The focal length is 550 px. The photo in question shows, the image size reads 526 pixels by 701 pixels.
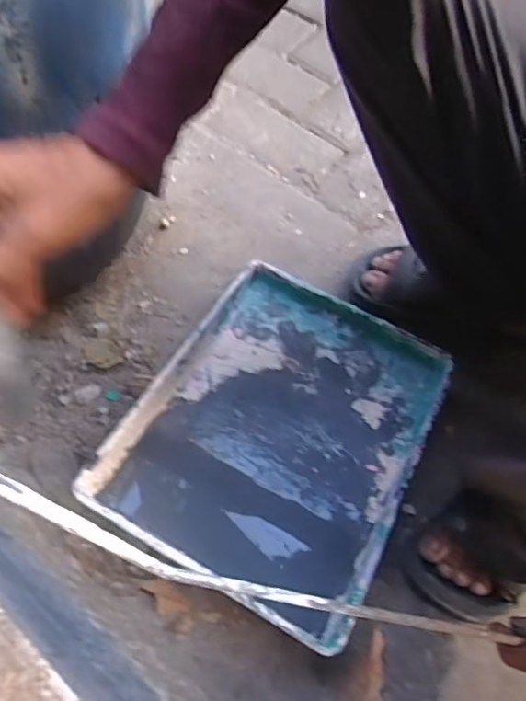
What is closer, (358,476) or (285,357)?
(358,476)

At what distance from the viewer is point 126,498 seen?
572 millimetres

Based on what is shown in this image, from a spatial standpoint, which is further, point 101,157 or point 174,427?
point 174,427

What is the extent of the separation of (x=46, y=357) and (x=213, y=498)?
0.877 ft

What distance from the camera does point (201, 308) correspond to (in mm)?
724

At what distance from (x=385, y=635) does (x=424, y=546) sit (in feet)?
0.299

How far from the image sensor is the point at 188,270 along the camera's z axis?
749 millimetres

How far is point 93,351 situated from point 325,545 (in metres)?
0.354

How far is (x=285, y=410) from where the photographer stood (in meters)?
0.629

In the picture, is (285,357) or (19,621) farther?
(285,357)

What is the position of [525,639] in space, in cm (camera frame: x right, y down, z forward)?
(16.4, 18.1, 34.7)

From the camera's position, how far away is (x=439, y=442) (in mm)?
644

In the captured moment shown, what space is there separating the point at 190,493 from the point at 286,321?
0.782 ft

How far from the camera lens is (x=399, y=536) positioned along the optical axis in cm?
58.7

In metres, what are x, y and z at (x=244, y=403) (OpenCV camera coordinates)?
(-0.021, 0.060, 0.629)

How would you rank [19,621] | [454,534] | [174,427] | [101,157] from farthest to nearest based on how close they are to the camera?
1. [174,427]
2. [454,534]
3. [19,621]
4. [101,157]

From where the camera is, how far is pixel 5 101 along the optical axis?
42.3 centimetres

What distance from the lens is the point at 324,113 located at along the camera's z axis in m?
0.882

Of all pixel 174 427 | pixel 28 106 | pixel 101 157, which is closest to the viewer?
pixel 101 157

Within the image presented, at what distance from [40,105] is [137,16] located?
139 mm

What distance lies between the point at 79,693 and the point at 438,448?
17.49 inches

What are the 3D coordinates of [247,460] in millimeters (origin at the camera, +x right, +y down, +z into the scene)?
(-16, 119, 598)

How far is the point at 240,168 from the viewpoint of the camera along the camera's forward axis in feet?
2.715
